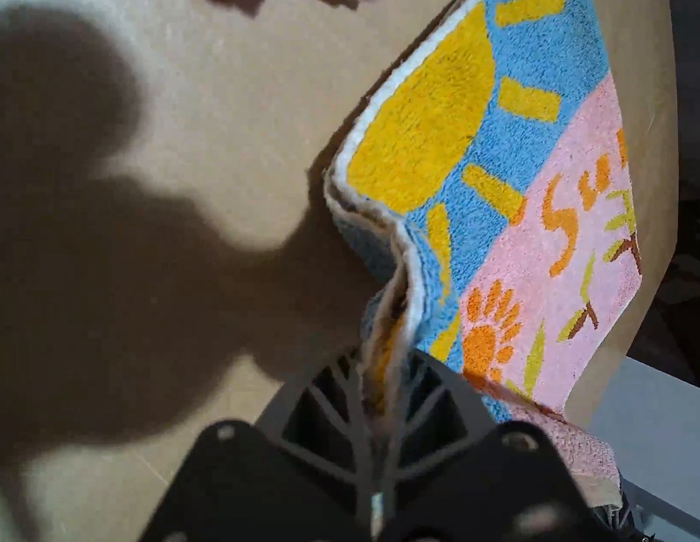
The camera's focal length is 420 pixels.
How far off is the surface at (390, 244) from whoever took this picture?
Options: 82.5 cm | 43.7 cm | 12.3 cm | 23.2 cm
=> 12.3 cm
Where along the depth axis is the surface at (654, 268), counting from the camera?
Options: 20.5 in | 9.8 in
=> 20.5 in
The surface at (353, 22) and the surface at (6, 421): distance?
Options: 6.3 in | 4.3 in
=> 6.3 in
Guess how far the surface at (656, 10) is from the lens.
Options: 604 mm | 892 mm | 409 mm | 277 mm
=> 277 mm
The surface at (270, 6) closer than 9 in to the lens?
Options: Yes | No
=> Yes
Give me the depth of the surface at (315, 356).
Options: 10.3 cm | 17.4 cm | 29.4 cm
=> 17.4 cm
